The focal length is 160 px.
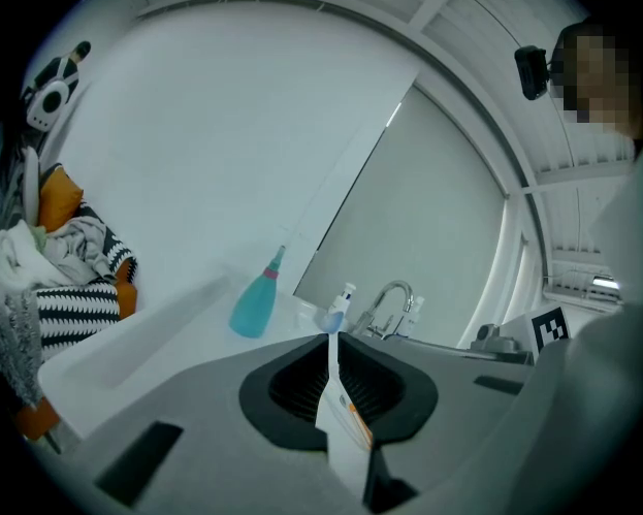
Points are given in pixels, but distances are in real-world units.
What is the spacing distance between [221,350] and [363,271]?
2.235 feet

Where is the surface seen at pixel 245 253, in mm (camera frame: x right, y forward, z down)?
(-251, 485, -13)

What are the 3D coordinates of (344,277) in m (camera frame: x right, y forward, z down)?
(0.112, 0.757, 0.097)

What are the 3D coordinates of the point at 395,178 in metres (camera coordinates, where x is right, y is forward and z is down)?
(0.412, 0.761, -0.445)

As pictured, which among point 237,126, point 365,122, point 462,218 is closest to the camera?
point 237,126

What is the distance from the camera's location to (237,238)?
1.568 ft

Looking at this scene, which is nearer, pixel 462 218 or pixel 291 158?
pixel 291 158

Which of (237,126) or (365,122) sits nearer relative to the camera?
(237,126)

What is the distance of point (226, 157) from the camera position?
1.460 ft

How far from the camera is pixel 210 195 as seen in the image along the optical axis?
0.45 meters

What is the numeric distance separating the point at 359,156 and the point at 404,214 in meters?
0.44

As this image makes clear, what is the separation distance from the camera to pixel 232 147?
445mm

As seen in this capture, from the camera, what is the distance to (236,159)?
0.45 meters

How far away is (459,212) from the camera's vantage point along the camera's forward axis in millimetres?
883

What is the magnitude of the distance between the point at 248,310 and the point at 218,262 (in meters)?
0.28

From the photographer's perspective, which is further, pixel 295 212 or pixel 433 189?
pixel 433 189

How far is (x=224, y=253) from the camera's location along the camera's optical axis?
1.553ft

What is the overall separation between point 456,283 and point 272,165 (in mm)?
1360

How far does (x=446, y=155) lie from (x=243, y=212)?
1359mm

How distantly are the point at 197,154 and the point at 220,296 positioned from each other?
520mm

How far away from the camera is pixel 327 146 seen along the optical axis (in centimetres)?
50.0

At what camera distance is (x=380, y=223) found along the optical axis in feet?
2.51

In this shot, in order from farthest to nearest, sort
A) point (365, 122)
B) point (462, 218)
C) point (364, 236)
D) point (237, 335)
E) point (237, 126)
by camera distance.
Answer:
point (462, 218) → point (364, 236) → point (365, 122) → point (237, 126) → point (237, 335)
